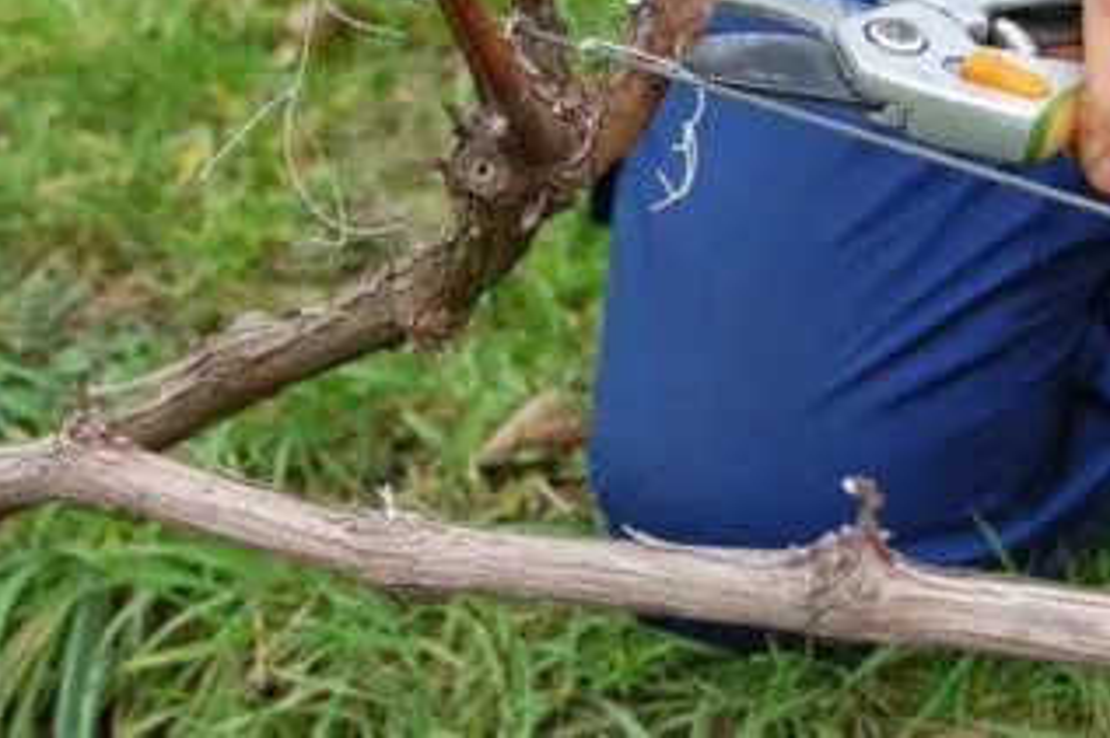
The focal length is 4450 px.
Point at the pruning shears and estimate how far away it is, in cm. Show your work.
Position in the image: (915, 57)
Edge pixels: (695, 43), (1080, 71)
Size in pixels = √((1080 − 695)² + (71 − 43)²) = 386 px
Real size ≈ 10.2 cm
Depth = focal length × real size ÷ size in pixels = 4450 × 10.2 ÷ 386 = 117.6 cm
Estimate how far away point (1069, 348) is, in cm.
159.0
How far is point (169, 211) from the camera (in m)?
1.75
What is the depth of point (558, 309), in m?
1.69
